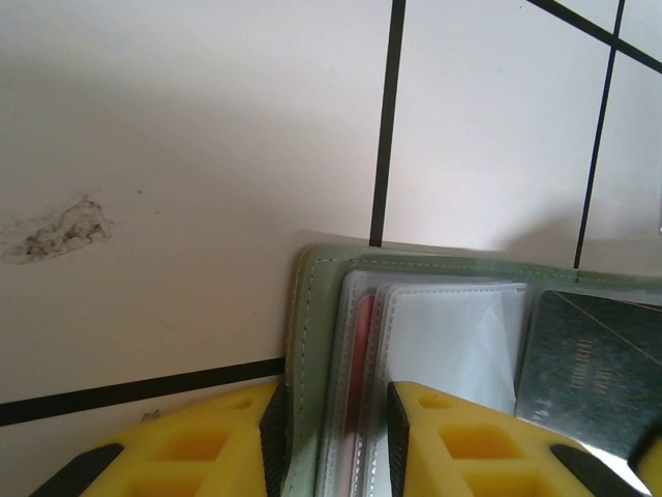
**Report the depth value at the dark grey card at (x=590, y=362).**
11.4 centimeters.

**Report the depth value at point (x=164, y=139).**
7.2 centimeters.

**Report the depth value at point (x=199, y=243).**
7.8 centimeters.

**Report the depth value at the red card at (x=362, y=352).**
9.3 centimeters.

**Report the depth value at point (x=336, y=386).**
9.1 centimeters.

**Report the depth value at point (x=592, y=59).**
13.8 centimeters.

